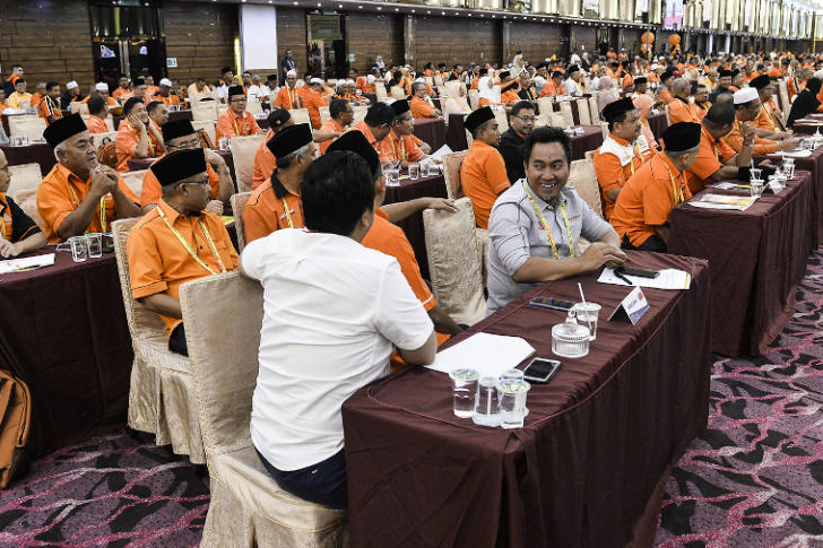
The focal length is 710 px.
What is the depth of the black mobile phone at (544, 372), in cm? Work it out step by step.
Edge pixels: (523, 369), (559, 369)
Real size across the view: about 9.3 cm
Apparent size = 559 - 523 = 36 px
Distance = focal length * real size / apparent size = 710 * 9.3 / 36 = 183.4 cm
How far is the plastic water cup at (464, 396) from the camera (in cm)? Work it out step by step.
Edge pixels: (464, 368), (464, 418)
Real size across the view: about 11.4 cm
Apparent size = 418 - 368 = 50 px
Distance = focal length * real size / apparent size = 710 * 11.4 / 50 = 161.9 cm
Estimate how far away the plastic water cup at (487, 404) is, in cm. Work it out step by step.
Edge pixels: (485, 376), (485, 426)
Real size across the view: about 11.2 cm
Apparent size = 426 - 376 = 50 px
Distance = focal length * real size / apparent size = 710 * 11.2 / 50 = 159.0 cm
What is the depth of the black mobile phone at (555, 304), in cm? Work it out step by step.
Edge pixels: (530, 300), (573, 307)
Real size across the view: about 14.2 cm
Apparent size = sqrt((573 - 530)^2 + (307 - 300)^2) = 44 px
Distance = focal length * real size / apparent size = 710 * 14.2 / 44 = 229.1 cm
